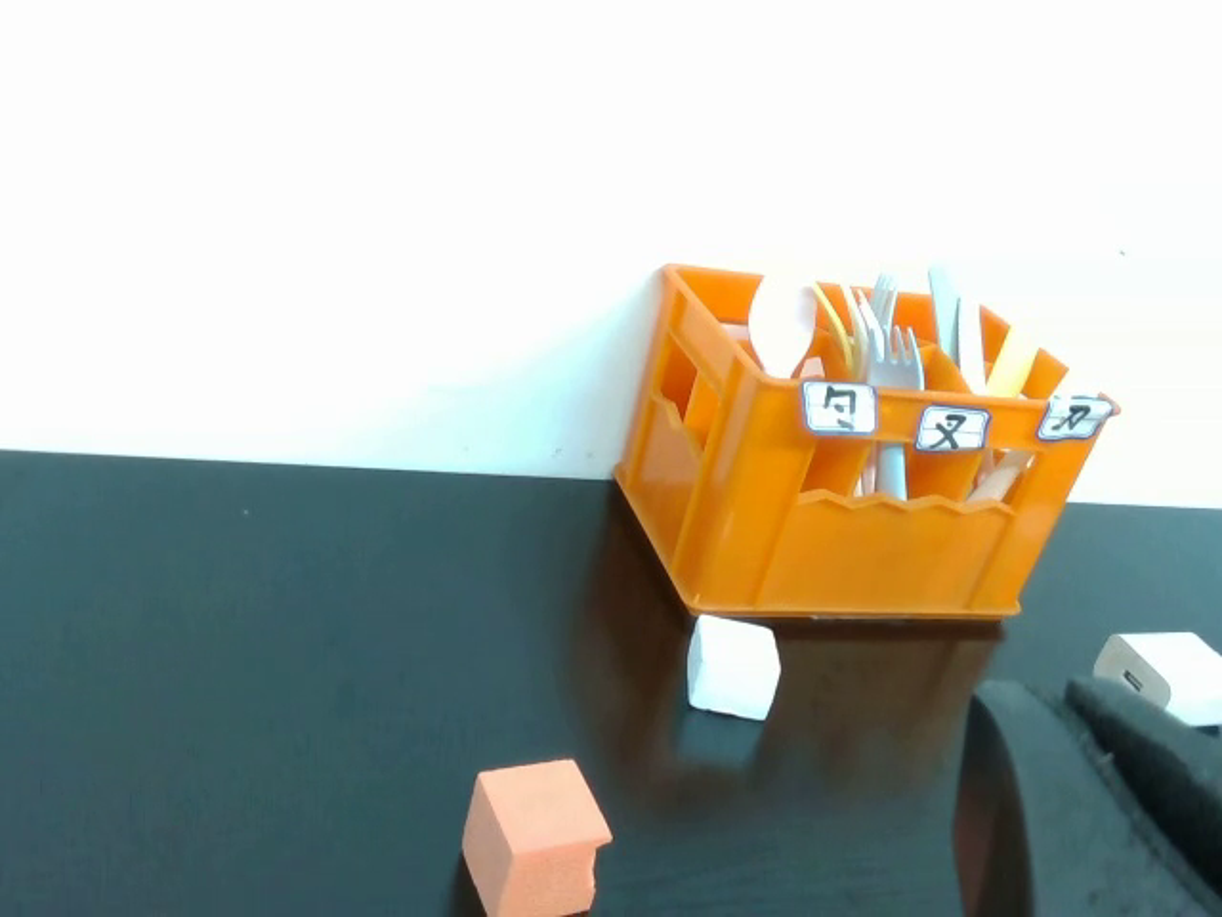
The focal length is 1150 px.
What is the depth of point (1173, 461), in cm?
80.2
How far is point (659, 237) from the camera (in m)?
0.607
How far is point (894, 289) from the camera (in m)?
0.609
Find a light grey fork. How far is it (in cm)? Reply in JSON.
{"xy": [892, 367], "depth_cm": 56.0}
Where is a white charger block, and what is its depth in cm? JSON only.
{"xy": [732, 654], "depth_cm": 50.8}
